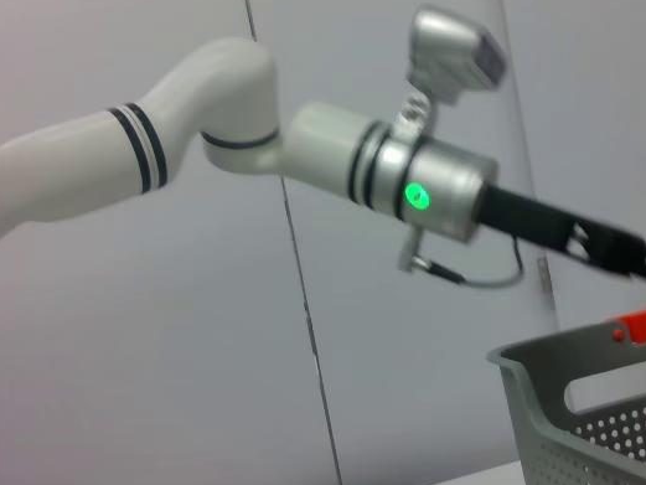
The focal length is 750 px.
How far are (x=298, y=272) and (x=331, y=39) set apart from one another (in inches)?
11.26

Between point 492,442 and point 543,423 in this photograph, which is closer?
point 543,423

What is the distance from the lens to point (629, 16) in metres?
0.720

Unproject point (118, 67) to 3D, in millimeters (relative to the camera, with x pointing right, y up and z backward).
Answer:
(-237, 203, -896)

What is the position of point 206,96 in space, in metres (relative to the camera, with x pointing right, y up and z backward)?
(-0.076, 0.096, -0.498)

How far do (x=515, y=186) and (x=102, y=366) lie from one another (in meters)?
0.540

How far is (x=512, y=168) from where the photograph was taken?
3.038ft

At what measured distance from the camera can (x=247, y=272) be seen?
0.904m

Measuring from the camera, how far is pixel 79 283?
88.7 cm

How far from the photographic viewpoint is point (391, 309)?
0.916 metres

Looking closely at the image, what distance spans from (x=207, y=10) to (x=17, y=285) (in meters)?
0.388

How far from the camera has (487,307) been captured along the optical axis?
0.923 metres

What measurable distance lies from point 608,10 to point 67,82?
598 millimetres

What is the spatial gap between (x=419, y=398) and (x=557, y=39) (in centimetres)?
44.9

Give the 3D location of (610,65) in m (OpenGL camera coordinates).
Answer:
(0.291, 0.179, -0.754)

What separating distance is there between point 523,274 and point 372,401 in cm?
24.2

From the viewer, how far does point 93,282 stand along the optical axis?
34.98 inches

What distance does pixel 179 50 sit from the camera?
903 mm

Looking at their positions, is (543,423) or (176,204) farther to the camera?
(176,204)

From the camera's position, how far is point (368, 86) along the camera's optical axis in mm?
920
